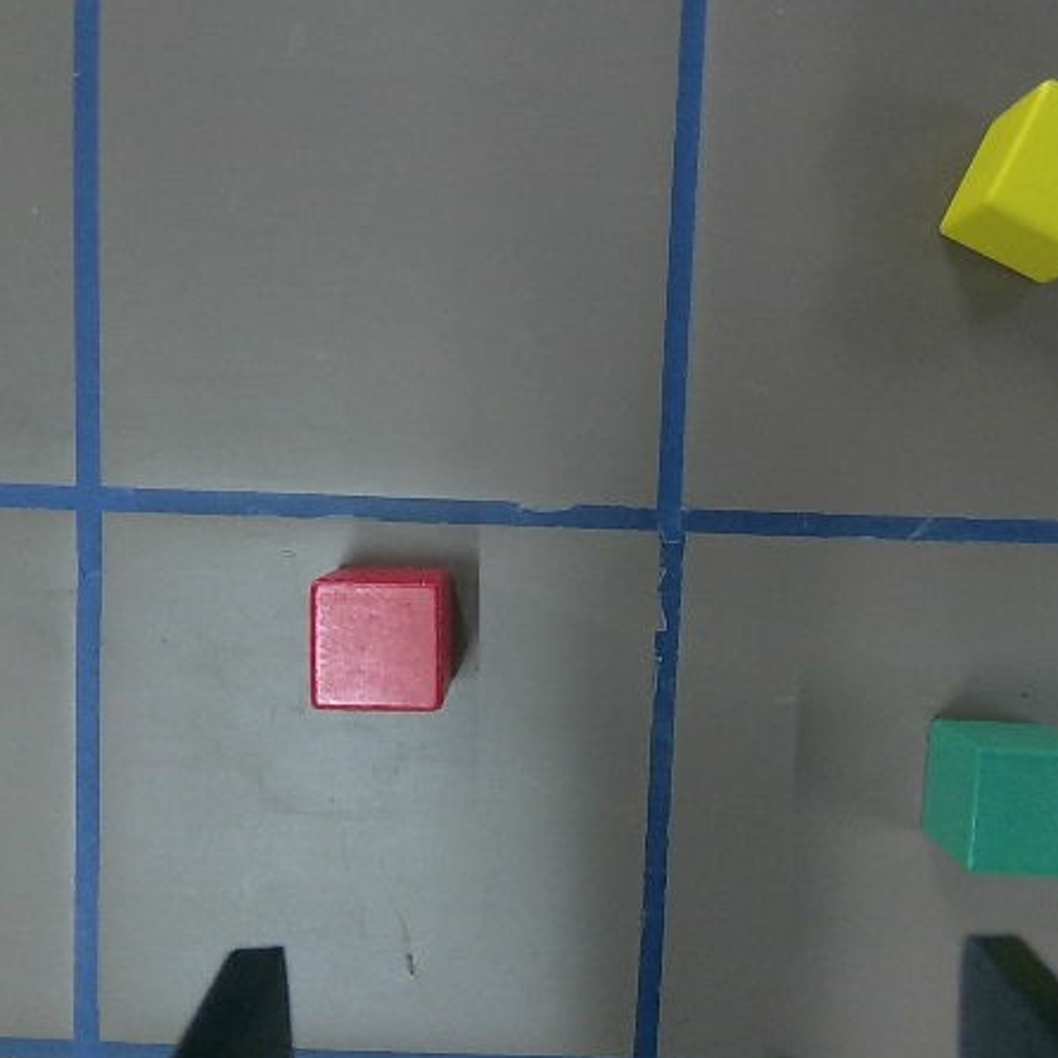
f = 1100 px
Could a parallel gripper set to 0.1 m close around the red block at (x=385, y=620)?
yep
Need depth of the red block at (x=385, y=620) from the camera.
407 mm
